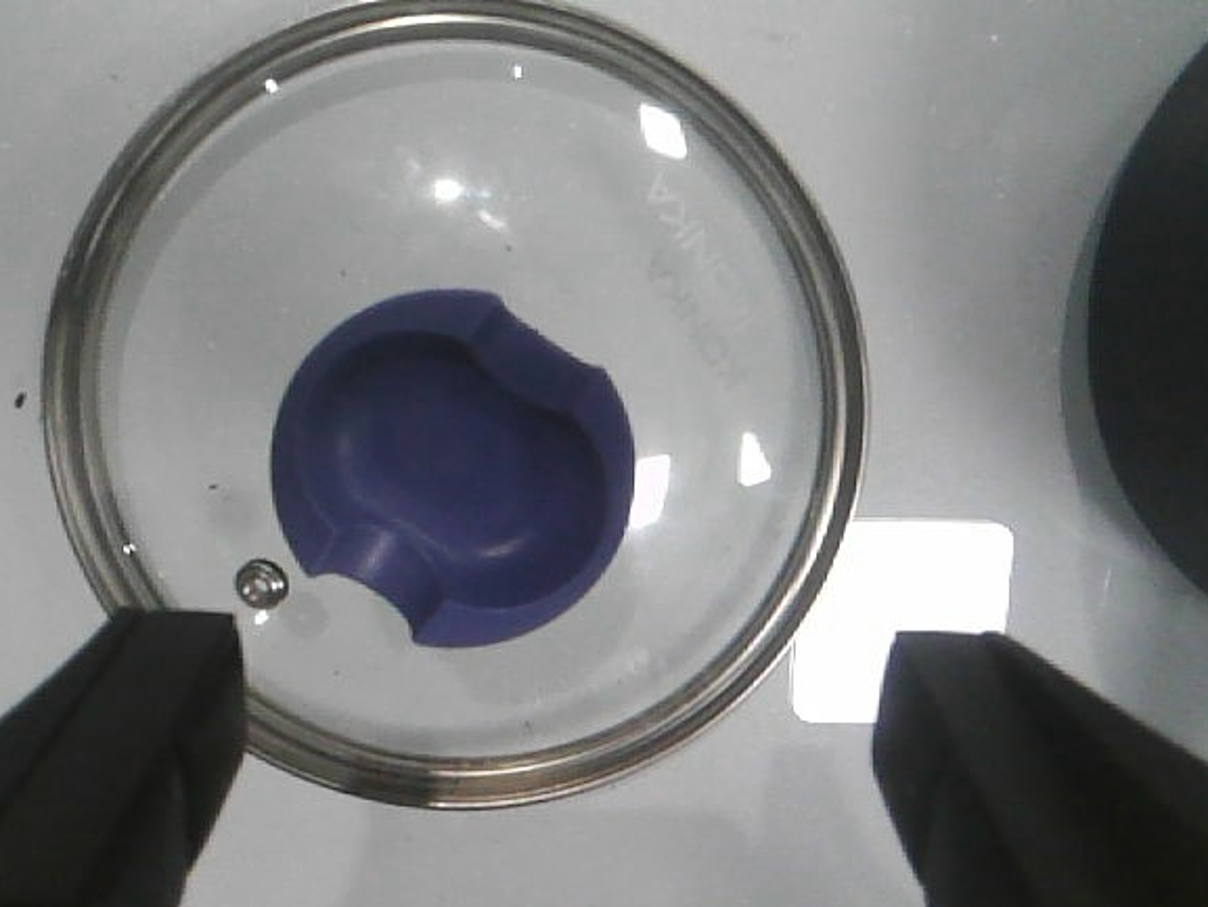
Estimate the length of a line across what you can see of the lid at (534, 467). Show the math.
Actual size ≈ 17.9 cm
Endpoints: (164, 107), (755, 682)
Size in the image = sqrt((755 - 164)^2 + (682 - 107)^2) = 825 px
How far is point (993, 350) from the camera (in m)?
0.239
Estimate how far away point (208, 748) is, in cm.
9.8
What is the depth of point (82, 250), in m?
0.217
